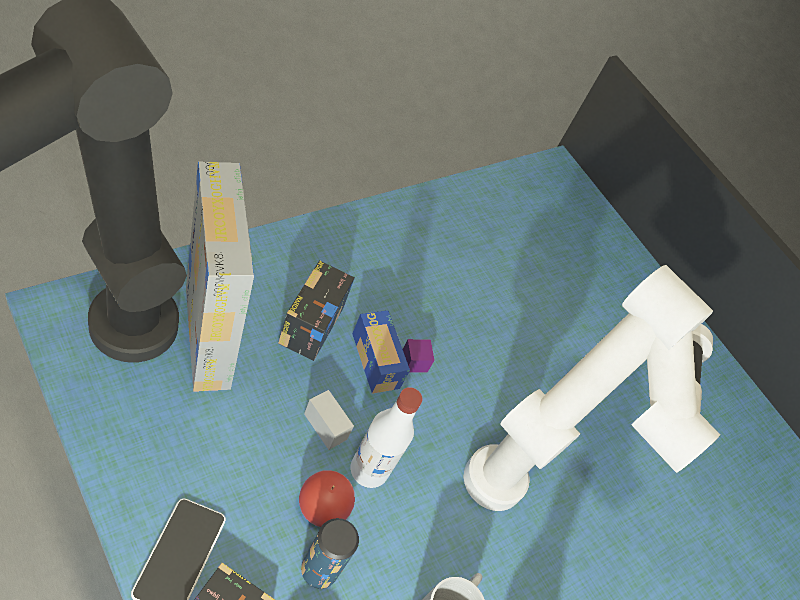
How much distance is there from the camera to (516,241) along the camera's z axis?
1.593 meters

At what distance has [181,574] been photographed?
1079 millimetres

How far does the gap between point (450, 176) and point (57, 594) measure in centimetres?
112.5

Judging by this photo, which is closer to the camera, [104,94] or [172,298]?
[104,94]

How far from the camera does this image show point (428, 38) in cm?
292.3

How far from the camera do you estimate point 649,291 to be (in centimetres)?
101.0

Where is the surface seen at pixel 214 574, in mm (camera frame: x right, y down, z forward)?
(-238, 352, 1058)

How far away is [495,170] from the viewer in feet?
5.552

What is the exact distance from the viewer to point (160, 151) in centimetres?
230.6

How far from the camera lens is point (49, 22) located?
814 millimetres

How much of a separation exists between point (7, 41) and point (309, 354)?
1.686 meters

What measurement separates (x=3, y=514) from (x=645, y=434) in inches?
50.97

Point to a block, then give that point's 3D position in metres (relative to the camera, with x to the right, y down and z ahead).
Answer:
[328, 419], at (-0.106, 0.177, 1.218)

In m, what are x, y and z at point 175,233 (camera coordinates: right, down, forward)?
(-0.589, -0.174, 2.162)

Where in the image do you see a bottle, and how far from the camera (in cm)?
(386,440), 111.0 cm

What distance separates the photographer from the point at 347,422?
4.013ft

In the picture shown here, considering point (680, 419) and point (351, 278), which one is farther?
point (351, 278)

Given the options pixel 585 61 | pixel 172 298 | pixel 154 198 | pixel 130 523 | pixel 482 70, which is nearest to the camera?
pixel 154 198

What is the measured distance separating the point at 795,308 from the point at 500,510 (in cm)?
63.8
